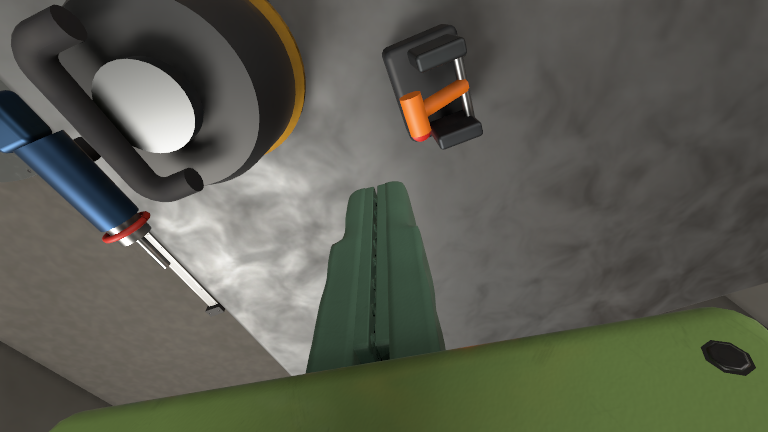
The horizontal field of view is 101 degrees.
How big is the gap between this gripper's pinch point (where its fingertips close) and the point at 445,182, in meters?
0.221

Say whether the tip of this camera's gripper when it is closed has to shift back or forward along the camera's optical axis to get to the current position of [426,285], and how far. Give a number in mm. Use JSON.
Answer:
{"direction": "back", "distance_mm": 71}

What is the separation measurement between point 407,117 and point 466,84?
5.6 cm

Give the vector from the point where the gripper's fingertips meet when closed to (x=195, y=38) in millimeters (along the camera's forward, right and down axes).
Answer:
(34, -105, -86)

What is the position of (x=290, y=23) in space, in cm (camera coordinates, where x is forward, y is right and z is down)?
(26.2, -7.7, -15.8)

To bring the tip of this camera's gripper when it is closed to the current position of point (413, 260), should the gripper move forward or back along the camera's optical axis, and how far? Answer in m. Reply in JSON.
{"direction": "back", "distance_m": 0.063}

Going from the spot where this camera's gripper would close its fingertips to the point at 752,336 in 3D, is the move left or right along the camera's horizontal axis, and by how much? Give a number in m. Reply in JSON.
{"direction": "right", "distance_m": 0.044}

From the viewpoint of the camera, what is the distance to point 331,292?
0.266ft

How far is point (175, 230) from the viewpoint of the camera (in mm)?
357

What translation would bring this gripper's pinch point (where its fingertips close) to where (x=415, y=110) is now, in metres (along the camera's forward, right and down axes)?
(0.076, 0.023, -0.060)

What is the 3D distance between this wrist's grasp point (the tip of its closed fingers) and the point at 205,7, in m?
0.147

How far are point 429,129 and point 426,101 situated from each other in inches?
0.78

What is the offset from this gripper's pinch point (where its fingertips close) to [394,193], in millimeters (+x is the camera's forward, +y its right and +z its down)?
(-32, 4, 6)

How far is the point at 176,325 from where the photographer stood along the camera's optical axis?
1.491 meters

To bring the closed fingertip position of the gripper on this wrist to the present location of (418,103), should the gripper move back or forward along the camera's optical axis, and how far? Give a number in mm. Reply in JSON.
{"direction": "forward", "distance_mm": 75}

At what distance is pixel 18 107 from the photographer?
0.767 feet

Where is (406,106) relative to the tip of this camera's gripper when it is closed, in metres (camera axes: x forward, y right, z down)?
(0.076, 0.016, -0.062)

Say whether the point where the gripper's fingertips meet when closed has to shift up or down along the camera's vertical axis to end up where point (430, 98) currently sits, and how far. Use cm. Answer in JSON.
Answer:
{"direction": "up", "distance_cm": 7.2}

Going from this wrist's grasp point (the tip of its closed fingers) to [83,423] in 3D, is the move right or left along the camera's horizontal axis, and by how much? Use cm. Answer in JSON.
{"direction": "left", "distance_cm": 4.9}
